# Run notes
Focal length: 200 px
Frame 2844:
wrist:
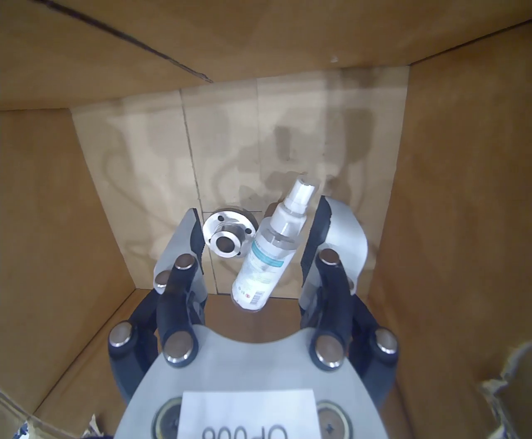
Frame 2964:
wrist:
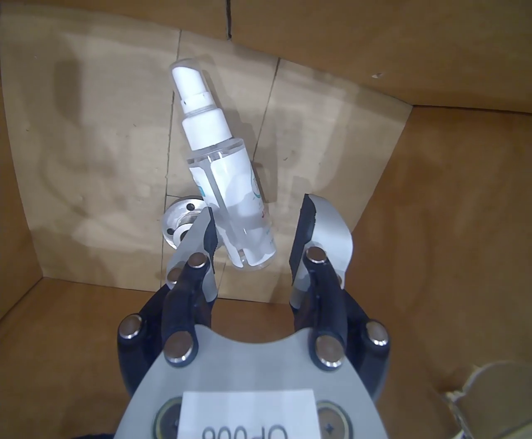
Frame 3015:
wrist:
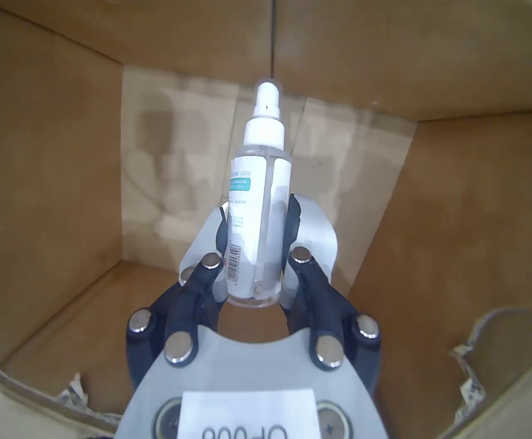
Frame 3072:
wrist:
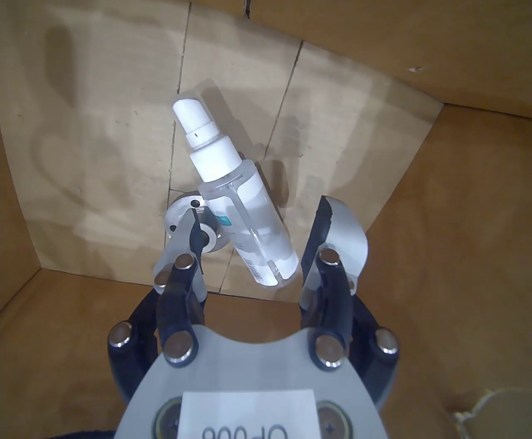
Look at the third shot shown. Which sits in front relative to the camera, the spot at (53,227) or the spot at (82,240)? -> spot at (53,227)
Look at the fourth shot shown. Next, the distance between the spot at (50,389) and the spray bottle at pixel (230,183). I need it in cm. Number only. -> 17.4
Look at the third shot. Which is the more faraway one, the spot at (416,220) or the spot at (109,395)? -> spot at (416,220)
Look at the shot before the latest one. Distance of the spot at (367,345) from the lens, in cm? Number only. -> 6.4
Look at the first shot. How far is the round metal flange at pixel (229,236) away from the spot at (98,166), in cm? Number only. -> 16.2
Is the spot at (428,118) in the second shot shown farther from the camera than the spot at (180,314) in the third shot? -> yes
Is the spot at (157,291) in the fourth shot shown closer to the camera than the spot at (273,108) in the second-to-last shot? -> yes
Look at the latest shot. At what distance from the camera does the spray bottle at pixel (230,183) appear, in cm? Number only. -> 10.4
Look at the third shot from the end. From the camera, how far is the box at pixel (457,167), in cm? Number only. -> 11.4
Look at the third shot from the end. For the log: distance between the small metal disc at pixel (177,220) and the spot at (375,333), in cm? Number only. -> 15.1
